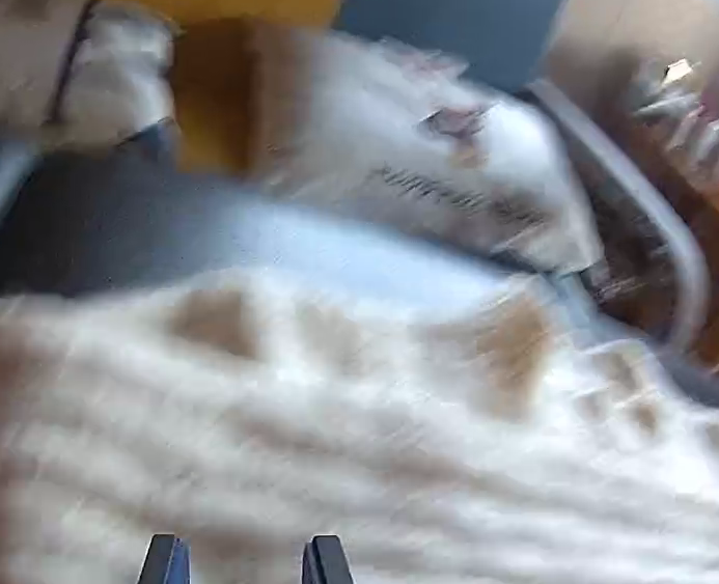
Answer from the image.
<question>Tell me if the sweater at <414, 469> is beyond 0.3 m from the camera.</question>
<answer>No.</answer>
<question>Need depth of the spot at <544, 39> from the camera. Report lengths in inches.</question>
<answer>Roughly 39 in.</answer>
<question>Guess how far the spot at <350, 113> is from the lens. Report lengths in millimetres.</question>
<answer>Roughly 735 mm.</answer>
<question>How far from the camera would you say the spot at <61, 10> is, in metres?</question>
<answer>Roughly 0.60 m.</answer>
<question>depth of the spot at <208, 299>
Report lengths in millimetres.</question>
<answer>Roughly 190 mm.</answer>
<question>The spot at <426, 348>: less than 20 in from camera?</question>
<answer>Yes.</answer>
